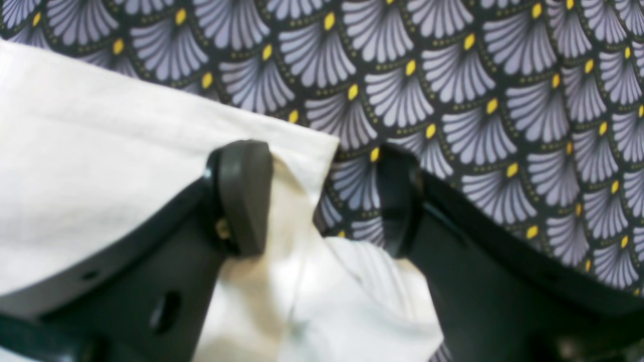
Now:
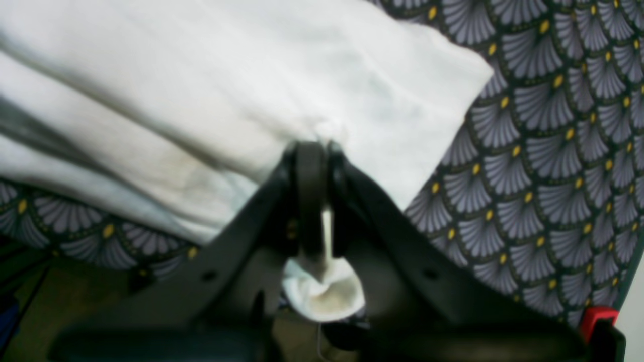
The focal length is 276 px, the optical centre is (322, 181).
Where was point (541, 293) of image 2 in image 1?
out of view
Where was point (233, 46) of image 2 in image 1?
hidden
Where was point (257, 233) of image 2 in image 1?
on the gripper
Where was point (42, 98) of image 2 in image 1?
out of view
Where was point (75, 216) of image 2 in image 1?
out of view
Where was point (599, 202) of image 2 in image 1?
out of view
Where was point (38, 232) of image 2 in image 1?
out of view
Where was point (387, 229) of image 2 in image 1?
on the gripper
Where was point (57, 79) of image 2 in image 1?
out of view
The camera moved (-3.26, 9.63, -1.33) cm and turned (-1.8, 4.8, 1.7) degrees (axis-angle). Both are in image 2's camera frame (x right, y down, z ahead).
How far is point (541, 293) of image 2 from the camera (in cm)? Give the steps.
Match in image 1: out of view, so can't triangulate
Depth ≈ 17.3 cm
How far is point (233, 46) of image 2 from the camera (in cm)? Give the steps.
Match in image 1: hidden, so can't triangulate
Depth ≈ 11.2 cm
